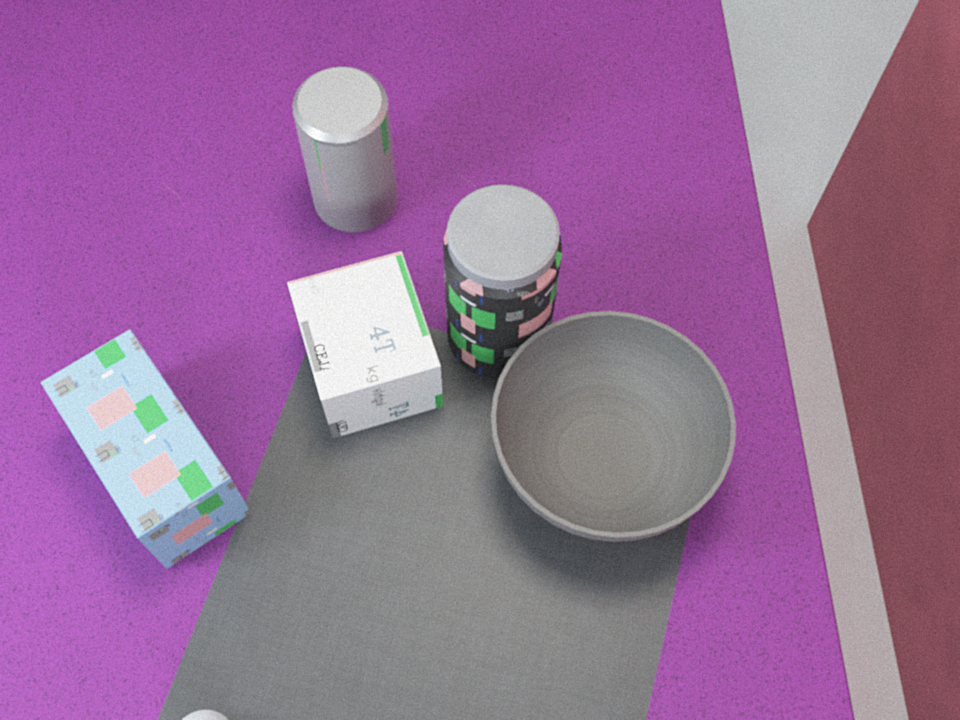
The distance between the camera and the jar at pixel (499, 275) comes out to 680 mm.
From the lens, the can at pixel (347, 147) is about 763 mm away.
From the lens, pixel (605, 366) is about 790 mm away.
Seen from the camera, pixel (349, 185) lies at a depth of 804 mm.
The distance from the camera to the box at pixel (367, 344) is 746 mm.
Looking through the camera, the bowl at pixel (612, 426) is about 791 mm away.
